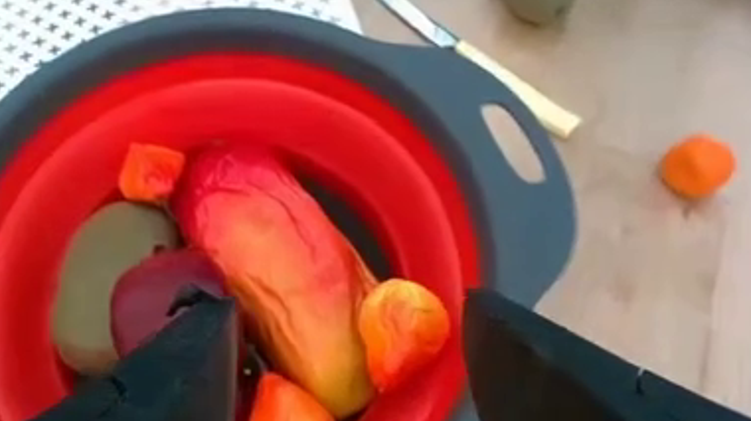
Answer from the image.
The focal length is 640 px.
(1) What is the remaining forward travel for the fingers to reach the red bowl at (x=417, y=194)?
a: 25 centimeters
b: 14 centimeters
Solution: b
(2) find the forward offset of the dark red ball from the fingertips along the tool axis
a: 78 centimeters
b: 36 centimeters
c: 8 centimeters
d: 17 centimeters
Solution: c
(3) how much do we shift the wrist sideways to center the fingers on the red bowl
a: left by 4 centimeters
b: right by 4 centimeters
Solution: b
